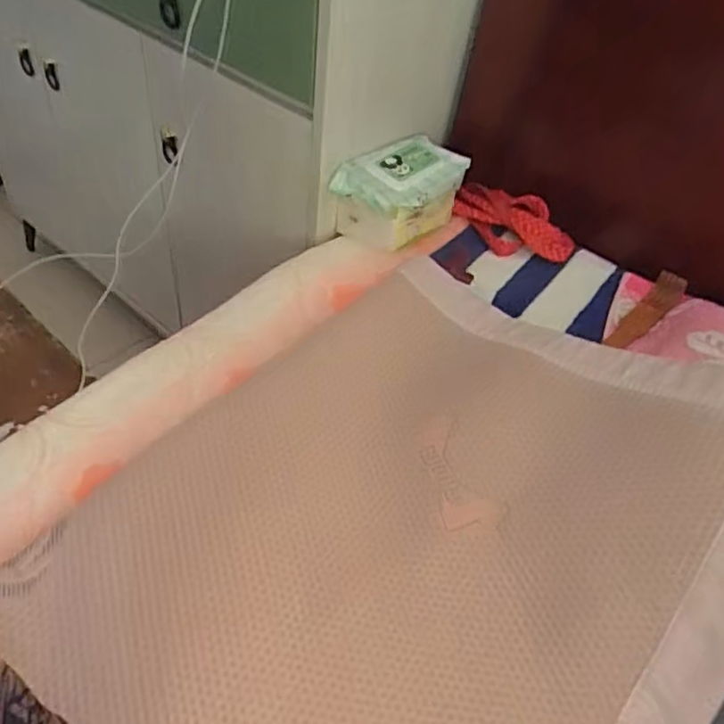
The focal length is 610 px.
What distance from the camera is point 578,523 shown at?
48.5cm

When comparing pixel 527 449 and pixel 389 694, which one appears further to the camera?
pixel 527 449

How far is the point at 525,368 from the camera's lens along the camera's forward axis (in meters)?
0.573

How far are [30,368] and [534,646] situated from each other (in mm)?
602

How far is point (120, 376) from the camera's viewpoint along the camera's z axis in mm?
595

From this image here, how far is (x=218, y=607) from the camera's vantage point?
0.448 m

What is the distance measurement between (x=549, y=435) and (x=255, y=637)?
0.288 meters

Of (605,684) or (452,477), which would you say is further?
(452,477)

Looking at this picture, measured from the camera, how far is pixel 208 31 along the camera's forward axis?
0.791 meters

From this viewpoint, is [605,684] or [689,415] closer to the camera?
[605,684]

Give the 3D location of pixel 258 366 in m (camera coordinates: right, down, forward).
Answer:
(-0.100, 0.004, 0.595)

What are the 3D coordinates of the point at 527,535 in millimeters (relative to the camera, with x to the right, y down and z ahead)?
(132, 138, 490)

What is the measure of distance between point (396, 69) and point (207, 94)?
28.0 cm

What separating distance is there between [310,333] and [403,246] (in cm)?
20.7

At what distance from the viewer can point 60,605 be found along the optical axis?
1.421 ft

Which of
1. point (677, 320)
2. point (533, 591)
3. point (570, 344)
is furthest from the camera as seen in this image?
point (677, 320)

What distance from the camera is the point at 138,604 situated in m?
0.443

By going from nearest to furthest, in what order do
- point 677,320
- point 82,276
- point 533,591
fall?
1. point 533,591
2. point 677,320
3. point 82,276

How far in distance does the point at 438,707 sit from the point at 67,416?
397 millimetres

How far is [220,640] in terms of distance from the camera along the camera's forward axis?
43.4 centimetres

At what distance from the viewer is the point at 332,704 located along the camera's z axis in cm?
41.5

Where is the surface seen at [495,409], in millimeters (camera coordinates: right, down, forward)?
(121, 43, 557)

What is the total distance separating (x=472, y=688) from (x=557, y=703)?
5.7 cm
